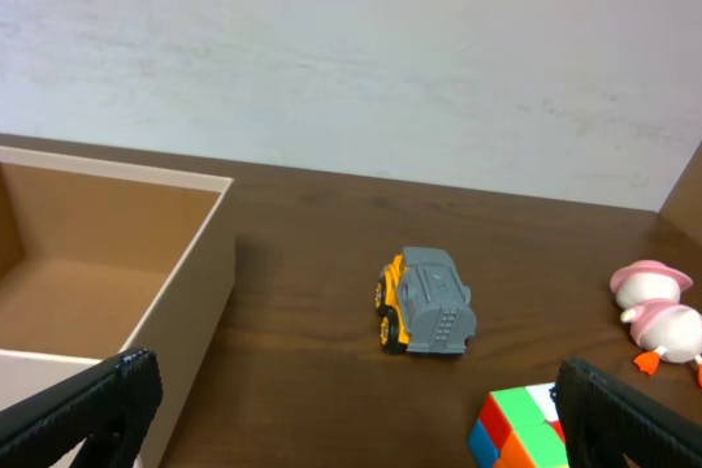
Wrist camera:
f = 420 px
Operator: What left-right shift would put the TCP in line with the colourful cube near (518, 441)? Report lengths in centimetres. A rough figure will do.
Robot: right: 9 cm
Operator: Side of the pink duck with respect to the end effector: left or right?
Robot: right
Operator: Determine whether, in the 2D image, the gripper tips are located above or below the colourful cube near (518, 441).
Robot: above
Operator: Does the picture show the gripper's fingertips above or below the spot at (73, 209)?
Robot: below
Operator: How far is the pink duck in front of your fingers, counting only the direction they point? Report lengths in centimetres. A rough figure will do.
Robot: about 21 cm
